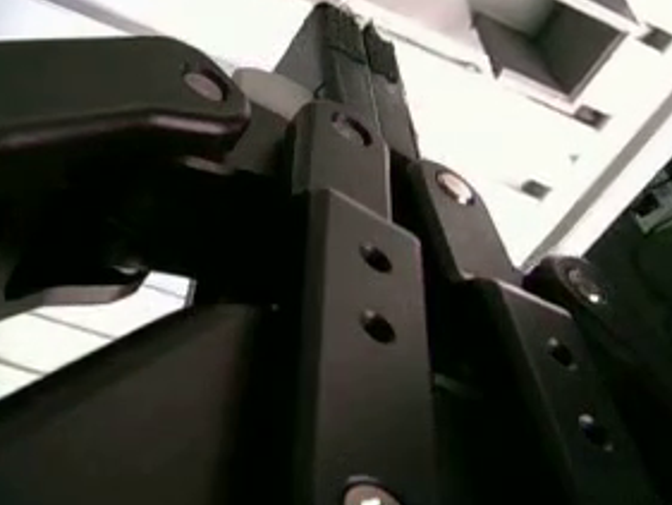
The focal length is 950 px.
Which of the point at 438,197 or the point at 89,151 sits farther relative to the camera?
the point at 438,197

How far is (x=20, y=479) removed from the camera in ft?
0.215

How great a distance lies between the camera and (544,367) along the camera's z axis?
0.102m

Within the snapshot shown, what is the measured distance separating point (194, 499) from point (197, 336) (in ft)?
0.063

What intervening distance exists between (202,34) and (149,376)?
290 millimetres

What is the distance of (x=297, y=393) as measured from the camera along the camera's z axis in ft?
0.259

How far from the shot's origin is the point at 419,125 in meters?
0.389

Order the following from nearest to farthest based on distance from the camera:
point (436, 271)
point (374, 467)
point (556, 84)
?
point (374, 467)
point (436, 271)
point (556, 84)

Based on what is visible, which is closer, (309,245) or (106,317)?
(309,245)

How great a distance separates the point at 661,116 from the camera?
39.6cm

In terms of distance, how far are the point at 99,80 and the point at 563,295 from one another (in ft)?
0.218

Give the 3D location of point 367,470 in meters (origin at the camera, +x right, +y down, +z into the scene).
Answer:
(0.002, 0.017, 0.074)

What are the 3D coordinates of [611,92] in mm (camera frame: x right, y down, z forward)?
(109, -64, 385)

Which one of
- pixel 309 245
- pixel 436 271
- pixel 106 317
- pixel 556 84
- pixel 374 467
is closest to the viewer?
pixel 374 467

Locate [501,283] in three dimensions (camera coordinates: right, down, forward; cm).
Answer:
(1.9, 0.4, 11.4)

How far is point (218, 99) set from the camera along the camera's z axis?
11.7cm

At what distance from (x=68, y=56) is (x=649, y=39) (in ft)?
1.037

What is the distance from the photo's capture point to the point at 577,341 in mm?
112

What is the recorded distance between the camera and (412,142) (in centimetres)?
14.6

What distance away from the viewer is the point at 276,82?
14.5 centimetres

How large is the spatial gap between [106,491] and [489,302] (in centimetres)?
5.5

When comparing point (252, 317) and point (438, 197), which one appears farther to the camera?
point (438, 197)
